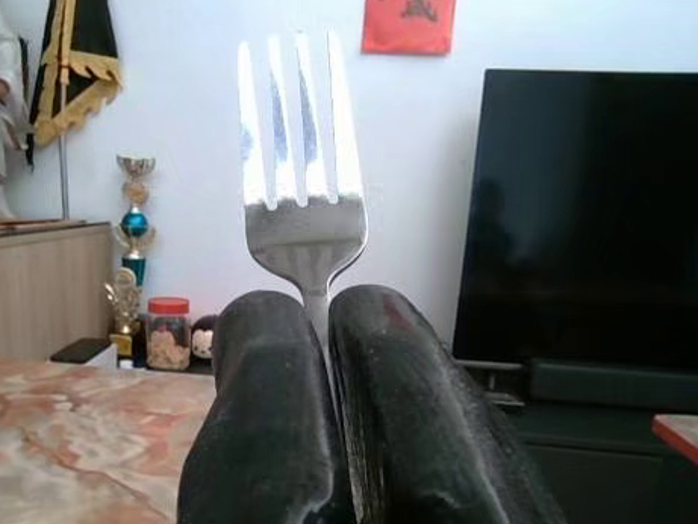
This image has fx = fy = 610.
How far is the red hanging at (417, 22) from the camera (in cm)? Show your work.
Actual size: about 19.3 cm
Edges: (364, 22), (453, 22)
Size in the image = 453 - 364 = 89 px
Depth = focal length * actual size / size in the image = 610 * 19.3 / 89 = 132.3 cm
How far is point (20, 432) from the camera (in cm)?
65.7
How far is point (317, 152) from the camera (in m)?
0.12
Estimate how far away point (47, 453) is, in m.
0.60
